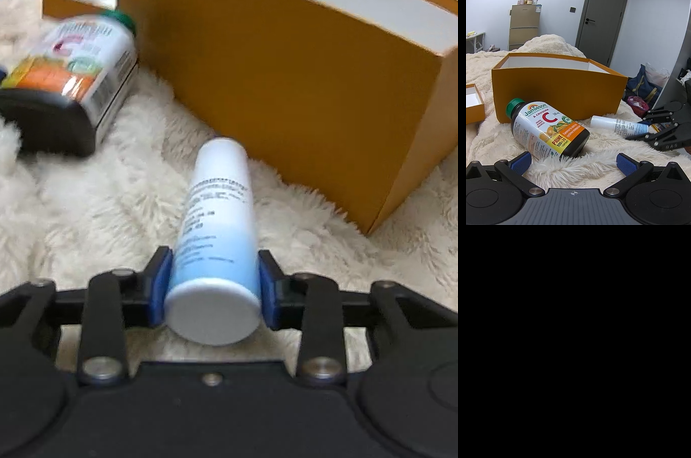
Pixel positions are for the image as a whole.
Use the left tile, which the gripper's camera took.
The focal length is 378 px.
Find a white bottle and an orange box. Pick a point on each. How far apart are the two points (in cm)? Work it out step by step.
White bottle: pixel (217, 224), depth ≈ 12.9 cm
Orange box: pixel (306, 67), depth ≈ 18.7 cm
Offset in the image plane ≈ 8.6 cm
Depth offset = 18.7 - 12.9 = 5.8 cm
Total distance = sqrt(offset in the image plane^2 + depth offset^2) = sqrt(8.6^2 + 5.8^2) = 10.4 cm
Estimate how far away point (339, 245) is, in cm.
19.7
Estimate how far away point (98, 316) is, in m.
0.073
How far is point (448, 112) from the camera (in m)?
0.189
